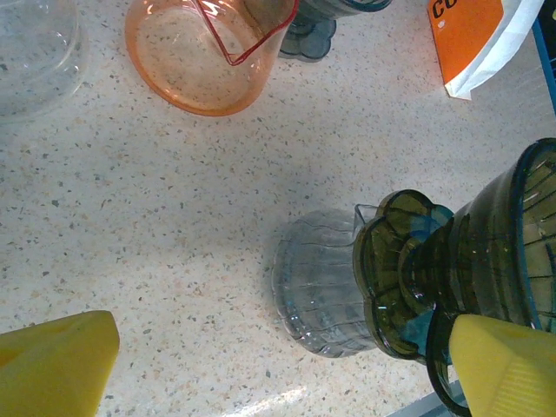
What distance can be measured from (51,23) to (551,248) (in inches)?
12.11

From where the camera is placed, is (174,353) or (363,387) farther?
(363,387)

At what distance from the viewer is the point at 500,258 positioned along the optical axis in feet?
0.356

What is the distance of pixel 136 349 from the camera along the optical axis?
0.656ft

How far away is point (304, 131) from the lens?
29.6 cm

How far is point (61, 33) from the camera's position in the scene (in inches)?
8.43

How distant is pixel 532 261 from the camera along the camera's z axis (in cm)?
15.3

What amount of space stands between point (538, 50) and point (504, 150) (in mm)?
290

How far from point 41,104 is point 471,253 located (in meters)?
0.240

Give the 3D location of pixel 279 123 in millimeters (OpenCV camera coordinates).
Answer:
(1, -71, 284)

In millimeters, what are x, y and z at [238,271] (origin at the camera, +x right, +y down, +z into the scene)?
(-28, 45, 241)

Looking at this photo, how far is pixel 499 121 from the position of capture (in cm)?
47.1

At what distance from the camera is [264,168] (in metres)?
0.268

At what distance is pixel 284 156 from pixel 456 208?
0.227 m

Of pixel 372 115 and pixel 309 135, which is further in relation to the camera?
pixel 372 115

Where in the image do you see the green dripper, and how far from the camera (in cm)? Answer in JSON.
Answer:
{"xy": [486, 261], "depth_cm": 11.4}

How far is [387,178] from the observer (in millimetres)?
335

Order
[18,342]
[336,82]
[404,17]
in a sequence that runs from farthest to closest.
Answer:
[404,17] → [336,82] → [18,342]

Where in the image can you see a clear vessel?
(35, 53)
